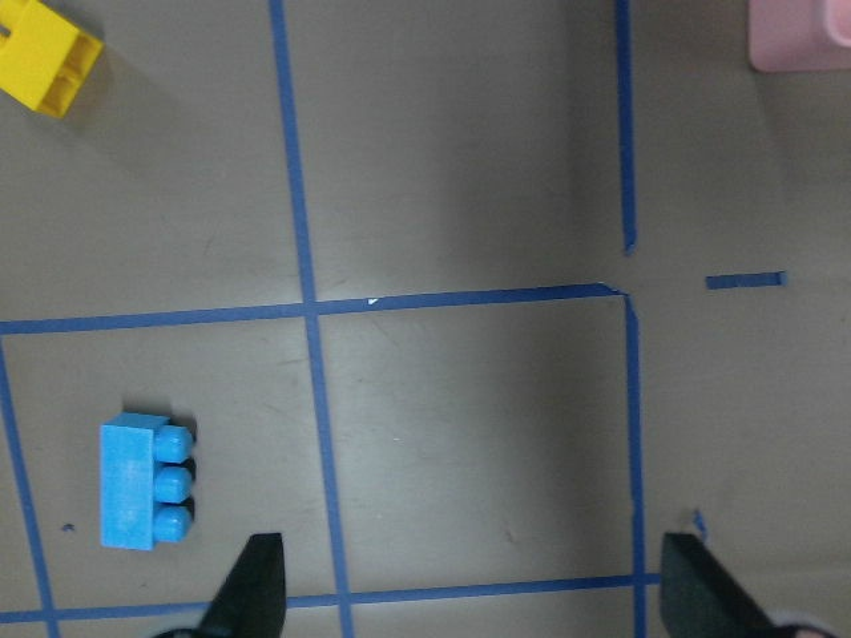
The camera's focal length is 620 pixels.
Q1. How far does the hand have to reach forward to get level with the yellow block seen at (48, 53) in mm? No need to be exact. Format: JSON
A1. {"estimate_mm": 271}

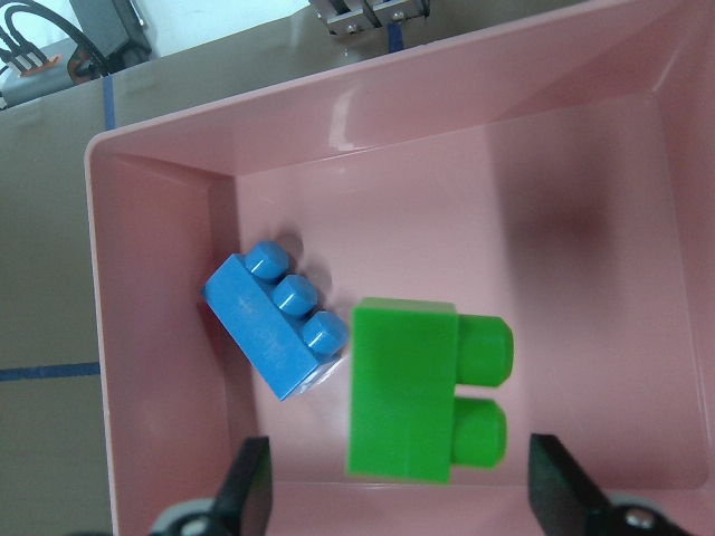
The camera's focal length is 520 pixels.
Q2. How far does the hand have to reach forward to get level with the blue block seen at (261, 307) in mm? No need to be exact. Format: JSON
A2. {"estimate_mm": 173}

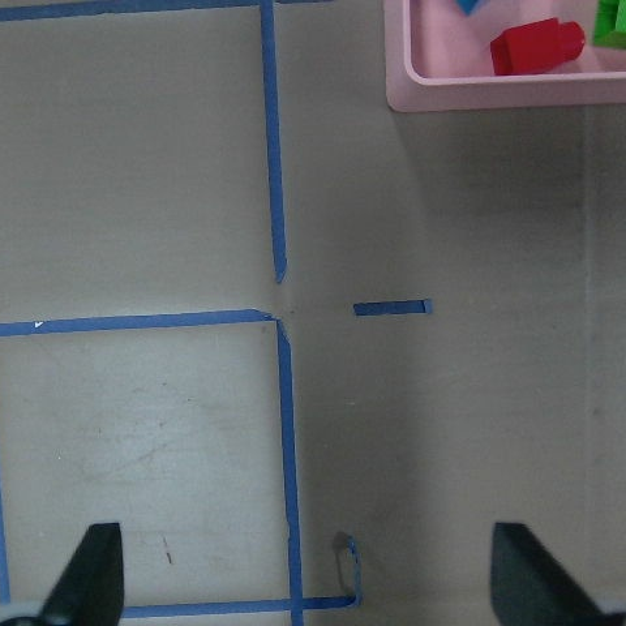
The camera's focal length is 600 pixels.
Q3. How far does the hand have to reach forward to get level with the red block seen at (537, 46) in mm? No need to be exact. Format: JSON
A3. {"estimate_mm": 291}

